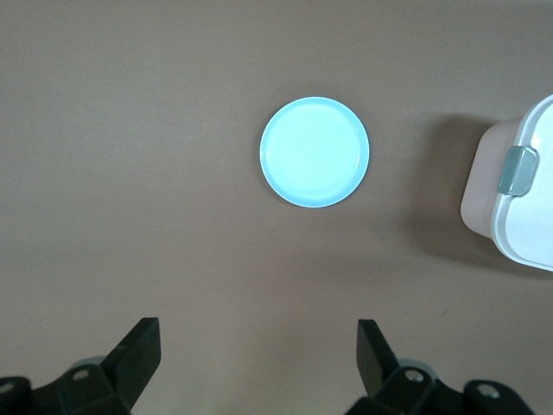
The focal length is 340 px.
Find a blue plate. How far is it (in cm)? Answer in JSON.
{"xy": [314, 151], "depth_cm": 58.1}
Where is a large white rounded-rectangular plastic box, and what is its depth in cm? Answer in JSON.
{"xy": [507, 199], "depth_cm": 44.7}
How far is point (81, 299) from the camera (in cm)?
61.7
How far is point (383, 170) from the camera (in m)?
0.59
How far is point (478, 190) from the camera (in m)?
0.53
